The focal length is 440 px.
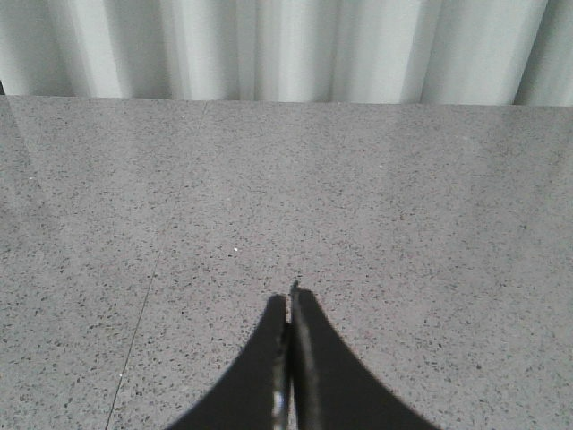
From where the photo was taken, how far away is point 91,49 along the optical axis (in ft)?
1.91

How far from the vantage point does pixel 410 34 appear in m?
0.58

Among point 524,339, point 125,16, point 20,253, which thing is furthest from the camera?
point 125,16

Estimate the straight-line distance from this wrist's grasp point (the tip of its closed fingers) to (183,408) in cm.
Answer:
19.2

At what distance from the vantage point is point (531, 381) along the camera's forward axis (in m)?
0.29

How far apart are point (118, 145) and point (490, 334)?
0.43m

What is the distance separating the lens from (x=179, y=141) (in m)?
0.53

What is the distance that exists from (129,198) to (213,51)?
0.838ft

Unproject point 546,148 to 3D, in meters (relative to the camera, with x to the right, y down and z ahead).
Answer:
(0.320, -0.069, 0.542)

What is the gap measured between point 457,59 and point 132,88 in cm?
45.4

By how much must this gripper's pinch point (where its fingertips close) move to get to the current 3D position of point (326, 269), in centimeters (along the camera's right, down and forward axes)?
(3.3, 2.2, 25.1)

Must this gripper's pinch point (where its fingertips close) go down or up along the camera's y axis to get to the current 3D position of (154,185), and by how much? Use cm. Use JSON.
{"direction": "up", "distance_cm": 5.1}

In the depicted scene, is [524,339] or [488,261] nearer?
[524,339]

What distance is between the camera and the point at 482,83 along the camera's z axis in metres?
0.63

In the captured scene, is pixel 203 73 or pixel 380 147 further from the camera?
pixel 203 73

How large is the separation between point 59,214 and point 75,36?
0.29m

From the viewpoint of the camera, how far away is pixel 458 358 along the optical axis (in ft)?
1.00

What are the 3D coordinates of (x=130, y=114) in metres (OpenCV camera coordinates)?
(-0.201, -0.118, 0.581)

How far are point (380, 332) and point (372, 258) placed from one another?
0.08 meters

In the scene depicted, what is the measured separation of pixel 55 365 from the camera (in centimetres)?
29.2

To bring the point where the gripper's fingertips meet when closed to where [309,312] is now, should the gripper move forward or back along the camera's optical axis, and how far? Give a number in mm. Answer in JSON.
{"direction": "back", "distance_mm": 17}

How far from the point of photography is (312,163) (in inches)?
19.66

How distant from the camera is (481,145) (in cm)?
54.3

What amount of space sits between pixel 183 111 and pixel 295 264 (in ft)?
1.04

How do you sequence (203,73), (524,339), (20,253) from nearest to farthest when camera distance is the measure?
(524,339), (20,253), (203,73)

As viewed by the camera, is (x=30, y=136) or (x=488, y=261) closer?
(x=488, y=261)

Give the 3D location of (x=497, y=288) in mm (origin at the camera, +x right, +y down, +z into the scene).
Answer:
(172, 67, 358)
